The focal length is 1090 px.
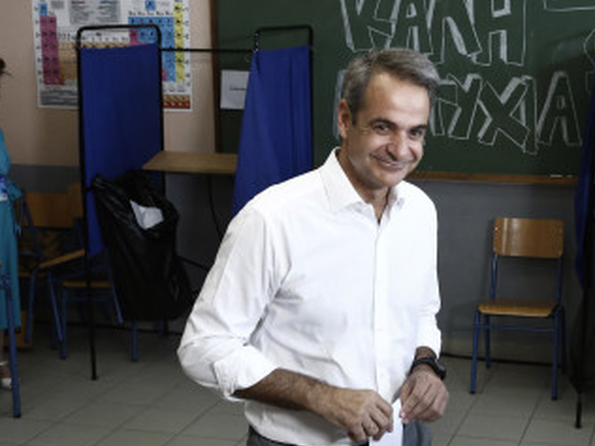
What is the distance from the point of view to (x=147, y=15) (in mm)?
5823

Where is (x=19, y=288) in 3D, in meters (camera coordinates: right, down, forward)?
(-1.43, 0.34, 5.85)

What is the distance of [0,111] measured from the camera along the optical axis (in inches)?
247

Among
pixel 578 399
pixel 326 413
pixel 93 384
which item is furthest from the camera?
pixel 93 384

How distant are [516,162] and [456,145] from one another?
31 centimetres

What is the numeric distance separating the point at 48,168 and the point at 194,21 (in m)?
1.21

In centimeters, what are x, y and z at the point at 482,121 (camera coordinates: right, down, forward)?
(90, -50, 527)

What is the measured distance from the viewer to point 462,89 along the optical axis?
527 cm

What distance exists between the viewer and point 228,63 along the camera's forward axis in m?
5.69

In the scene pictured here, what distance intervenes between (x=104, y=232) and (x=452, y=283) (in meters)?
1.73

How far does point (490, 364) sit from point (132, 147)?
2.08 metres

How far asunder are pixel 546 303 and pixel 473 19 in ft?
4.61

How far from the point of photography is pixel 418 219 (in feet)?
7.08

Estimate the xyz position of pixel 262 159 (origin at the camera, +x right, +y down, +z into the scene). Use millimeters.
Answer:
(-150, -281, 4859)

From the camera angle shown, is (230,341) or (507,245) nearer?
(230,341)

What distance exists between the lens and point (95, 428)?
4758mm

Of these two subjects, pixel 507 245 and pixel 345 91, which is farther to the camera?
pixel 507 245

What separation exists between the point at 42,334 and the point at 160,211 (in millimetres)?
1243

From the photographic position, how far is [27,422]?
4837 millimetres

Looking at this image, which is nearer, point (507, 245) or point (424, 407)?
point (424, 407)

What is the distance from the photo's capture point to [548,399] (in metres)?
4.89

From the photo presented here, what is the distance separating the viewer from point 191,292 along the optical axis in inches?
219

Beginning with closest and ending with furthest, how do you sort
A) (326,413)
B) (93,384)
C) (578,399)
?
(326,413), (578,399), (93,384)
